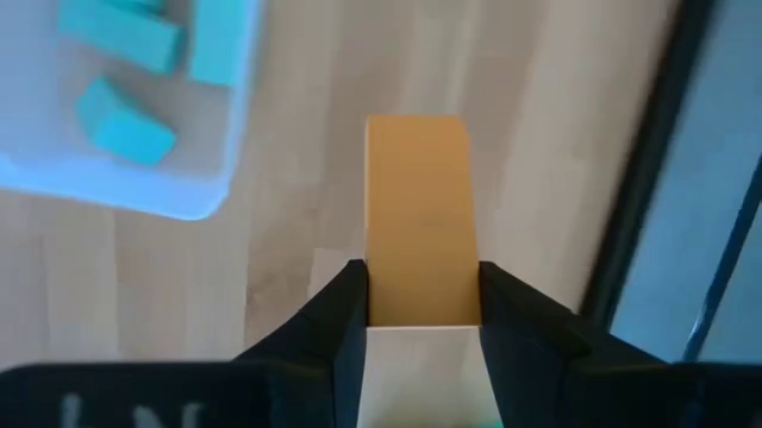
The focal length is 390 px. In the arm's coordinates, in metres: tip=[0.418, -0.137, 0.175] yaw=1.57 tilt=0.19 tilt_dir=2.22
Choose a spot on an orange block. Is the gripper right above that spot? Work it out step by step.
Orange block: pixel (416, 214)
Where the gripper would land: (416, 279)
Gap right in the picture ≈ -0.002 m
Gap up in the picture ≈ 0.020 m
Picture right, in the arm's axes = (cos(yaw), sin(yaw)) = (cos(1.57), sin(1.57)) = (0.001, 1.000)
Picture up, in the arm's axes = (-sin(yaw), cos(yaw)) = (-1.000, 0.001)
Move = gap right × picture right + gap up × picture up = -0.002 × (0.001, 1.000) + 0.020 × (-1.000, 0.001) = (-0.020, -0.002) m
New position = tip + move = (0.418, -0.137) + (-0.020, -0.002) = (0.398, -0.139) m
Distance to move = √((-0.020)² + (-0.002)²) = 0.02010 m
Lined up (within 0.02 m)? 0.02010 ≥ 0.02, so no
